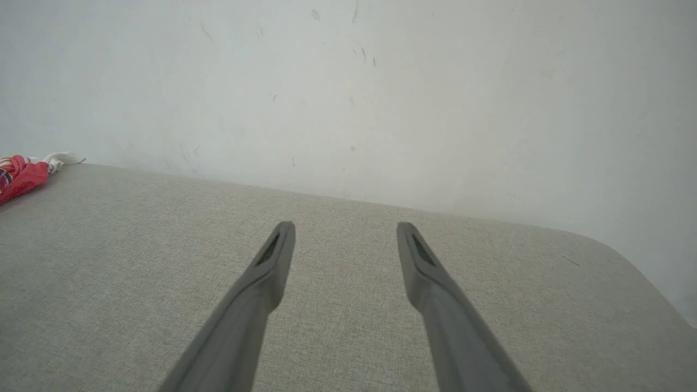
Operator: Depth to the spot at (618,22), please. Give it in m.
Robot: About 0.340 metres
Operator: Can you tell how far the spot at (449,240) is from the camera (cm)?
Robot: About 35.0 centimetres
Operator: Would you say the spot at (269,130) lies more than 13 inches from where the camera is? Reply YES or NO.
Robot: YES
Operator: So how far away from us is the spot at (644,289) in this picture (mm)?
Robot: About 312 millimetres
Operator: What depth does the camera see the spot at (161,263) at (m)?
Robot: About 0.279 metres
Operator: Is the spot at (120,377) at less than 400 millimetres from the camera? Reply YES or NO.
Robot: YES
